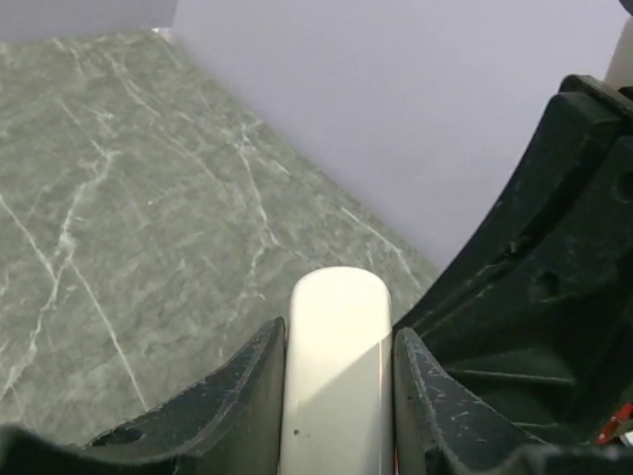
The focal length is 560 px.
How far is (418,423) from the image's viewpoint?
3.31 inches

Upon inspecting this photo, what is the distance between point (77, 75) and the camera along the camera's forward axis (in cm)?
69.1

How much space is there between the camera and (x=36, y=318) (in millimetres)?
451

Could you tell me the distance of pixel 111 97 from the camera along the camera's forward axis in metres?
0.693

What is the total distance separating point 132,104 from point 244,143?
0.142 meters

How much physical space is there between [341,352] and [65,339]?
37.6cm

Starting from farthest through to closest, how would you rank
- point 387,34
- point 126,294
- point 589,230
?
point 387,34 → point 126,294 → point 589,230

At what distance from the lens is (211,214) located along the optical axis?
24.62 inches

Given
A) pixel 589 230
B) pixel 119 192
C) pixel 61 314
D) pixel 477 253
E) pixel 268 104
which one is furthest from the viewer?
pixel 268 104

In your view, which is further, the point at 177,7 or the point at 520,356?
the point at 177,7

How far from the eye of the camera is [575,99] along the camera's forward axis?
5.97 inches

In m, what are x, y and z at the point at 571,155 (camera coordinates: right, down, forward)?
(0.070, -0.023, 0.148)

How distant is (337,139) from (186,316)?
0.390 metres

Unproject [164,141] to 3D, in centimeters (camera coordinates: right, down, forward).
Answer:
(-17.7, -11.2, 68.0)

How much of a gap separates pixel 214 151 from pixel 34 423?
1.319 ft

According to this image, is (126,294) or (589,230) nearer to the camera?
(589,230)

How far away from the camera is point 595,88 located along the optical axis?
15.5 centimetres

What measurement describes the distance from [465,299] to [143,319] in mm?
385

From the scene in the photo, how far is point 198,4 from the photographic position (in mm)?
842

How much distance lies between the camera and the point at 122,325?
47.9 centimetres

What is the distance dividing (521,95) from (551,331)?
1.805 feet

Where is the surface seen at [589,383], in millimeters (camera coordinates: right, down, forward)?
(86, 46, 164)

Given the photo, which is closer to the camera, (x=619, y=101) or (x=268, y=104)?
(x=619, y=101)
